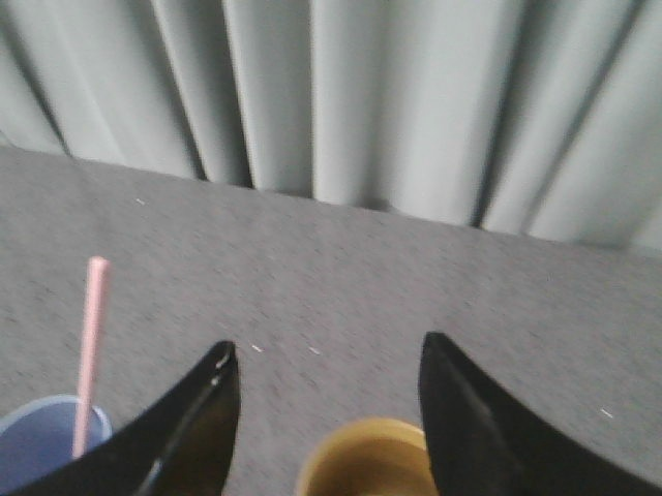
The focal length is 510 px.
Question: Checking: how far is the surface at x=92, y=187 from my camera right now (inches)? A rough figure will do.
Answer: ~25 in

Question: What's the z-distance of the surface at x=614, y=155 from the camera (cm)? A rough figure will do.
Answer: ~46 cm

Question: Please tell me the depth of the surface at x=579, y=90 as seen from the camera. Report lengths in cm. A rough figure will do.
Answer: ~42 cm

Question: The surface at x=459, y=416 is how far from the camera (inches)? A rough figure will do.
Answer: ~3 in

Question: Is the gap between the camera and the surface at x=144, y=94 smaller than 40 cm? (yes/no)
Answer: no

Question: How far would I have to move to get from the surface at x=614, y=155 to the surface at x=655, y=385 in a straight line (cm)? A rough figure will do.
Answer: ~20 cm

